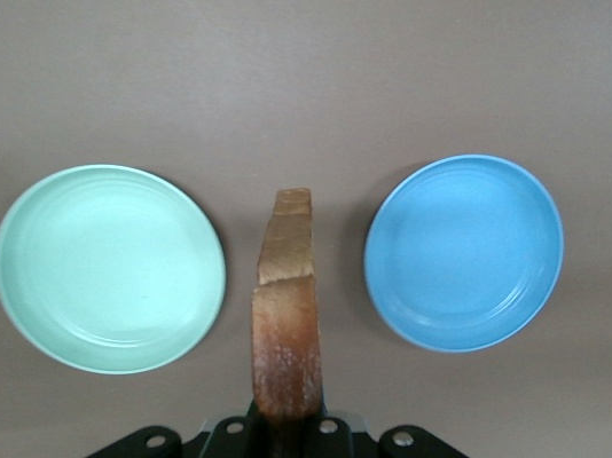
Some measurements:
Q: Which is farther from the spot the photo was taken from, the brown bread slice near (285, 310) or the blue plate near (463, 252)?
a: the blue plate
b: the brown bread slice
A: a
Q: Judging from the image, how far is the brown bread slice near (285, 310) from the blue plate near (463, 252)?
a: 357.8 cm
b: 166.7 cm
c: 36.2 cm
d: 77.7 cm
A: c
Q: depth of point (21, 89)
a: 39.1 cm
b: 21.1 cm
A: a
